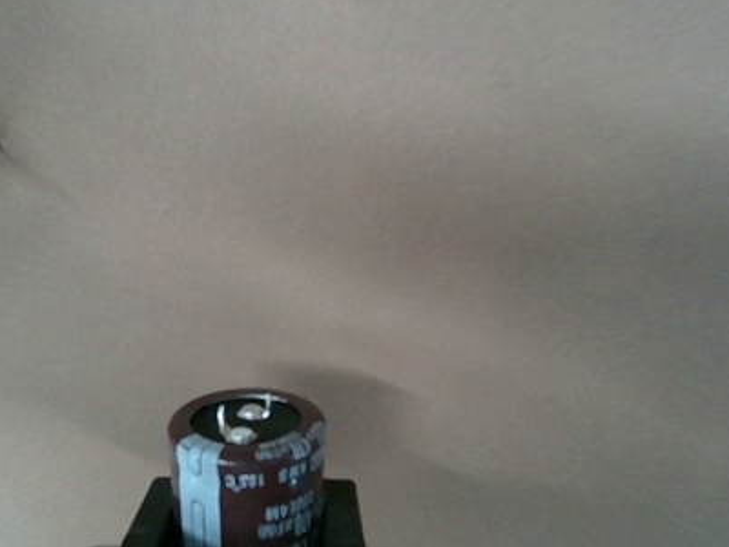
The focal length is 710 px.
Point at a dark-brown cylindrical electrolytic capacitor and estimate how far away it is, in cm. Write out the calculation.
Pixel: (246, 527)
Endpoints: (181, 527), (321, 527)
Apparent size = 321 - 181 = 140 px
True size: about 2.7 cm
Depth = focal length * true size / apparent size = 710 * 2.7 / 140 = 13.7 cm
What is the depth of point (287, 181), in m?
0.162
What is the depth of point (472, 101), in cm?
14.8
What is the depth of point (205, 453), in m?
0.125
